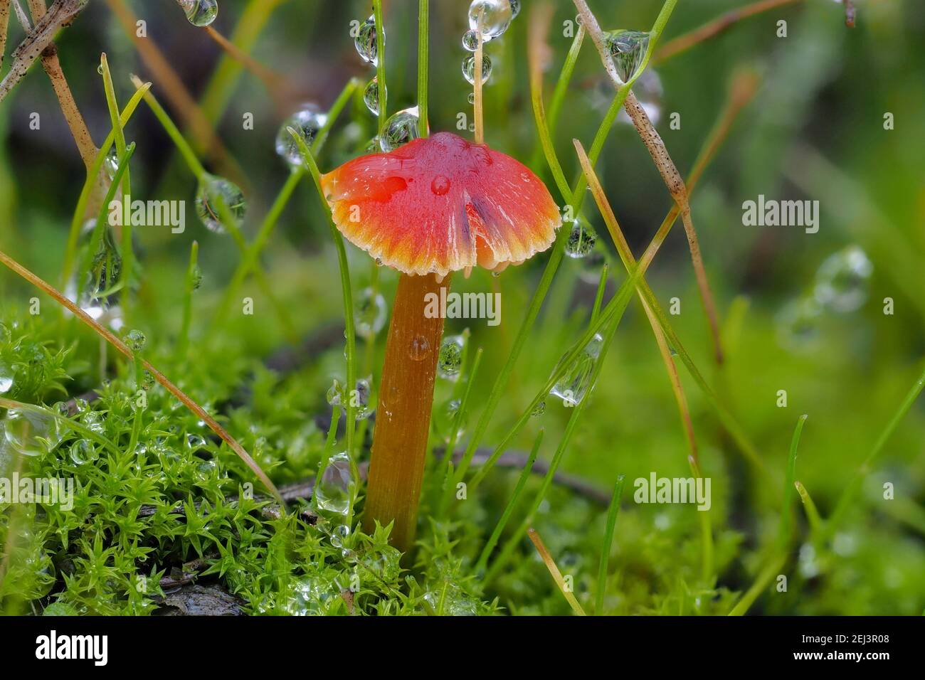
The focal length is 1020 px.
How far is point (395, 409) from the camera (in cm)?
7.0
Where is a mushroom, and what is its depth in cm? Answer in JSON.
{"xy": [428, 243], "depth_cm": 6.3}
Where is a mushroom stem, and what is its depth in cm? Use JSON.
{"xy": [405, 410], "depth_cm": 7.0}
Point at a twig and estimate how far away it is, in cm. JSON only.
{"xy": [555, 572], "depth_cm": 7.2}
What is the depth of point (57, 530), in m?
0.067
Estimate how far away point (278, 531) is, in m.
0.070
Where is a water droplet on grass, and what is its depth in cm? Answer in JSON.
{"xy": [578, 374], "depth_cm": 7.4}
